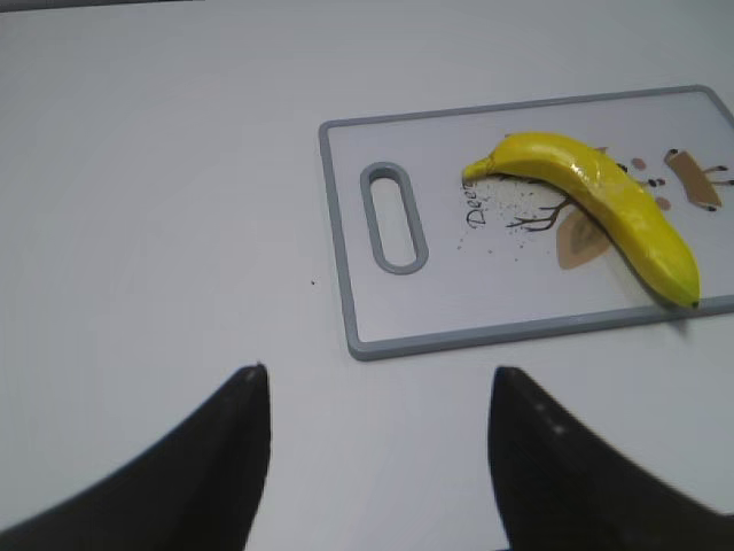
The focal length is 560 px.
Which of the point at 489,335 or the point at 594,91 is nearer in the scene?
the point at 489,335

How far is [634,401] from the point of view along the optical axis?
34.7 centimetres

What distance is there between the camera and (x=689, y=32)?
55.9 cm

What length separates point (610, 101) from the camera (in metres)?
0.499

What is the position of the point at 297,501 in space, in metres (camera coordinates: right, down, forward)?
(-0.041, 0.136, 0.317)

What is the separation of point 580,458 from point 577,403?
288 mm

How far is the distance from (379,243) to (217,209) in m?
0.133

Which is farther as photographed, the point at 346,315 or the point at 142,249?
the point at 142,249

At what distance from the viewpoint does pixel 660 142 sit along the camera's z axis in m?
0.466

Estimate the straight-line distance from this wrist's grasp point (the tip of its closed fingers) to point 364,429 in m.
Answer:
0.231

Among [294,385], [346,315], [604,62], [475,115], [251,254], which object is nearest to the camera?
[294,385]

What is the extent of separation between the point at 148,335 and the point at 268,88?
261 millimetres

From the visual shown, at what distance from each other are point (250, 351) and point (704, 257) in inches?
12.68

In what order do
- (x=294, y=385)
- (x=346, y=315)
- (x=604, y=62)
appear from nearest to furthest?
(x=294, y=385), (x=346, y=315), (x=604, y=62)

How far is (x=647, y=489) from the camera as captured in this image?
75 millimetres

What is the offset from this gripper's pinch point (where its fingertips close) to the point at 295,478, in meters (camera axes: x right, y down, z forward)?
(-0.045, 0.093, 0.204)

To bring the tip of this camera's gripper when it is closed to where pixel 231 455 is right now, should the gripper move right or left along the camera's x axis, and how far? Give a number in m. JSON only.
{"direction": "left", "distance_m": 0.025}

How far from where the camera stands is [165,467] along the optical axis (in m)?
0.079

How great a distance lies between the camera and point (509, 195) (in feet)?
1.438

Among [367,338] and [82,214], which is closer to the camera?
[367,338]

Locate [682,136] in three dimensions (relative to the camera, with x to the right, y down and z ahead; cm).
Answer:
(25.8, -10.1, 46.9)

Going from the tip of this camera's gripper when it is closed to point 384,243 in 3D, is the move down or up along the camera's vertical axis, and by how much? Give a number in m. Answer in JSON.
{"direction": "up", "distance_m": 0.044}

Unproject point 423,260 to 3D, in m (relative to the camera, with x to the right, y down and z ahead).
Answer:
(0.039, 0.001, 0.404)

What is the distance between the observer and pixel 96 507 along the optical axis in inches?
2.71

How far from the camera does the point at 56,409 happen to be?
35.2 centimetres

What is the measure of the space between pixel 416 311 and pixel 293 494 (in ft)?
0.448

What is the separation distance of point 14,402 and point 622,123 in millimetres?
497
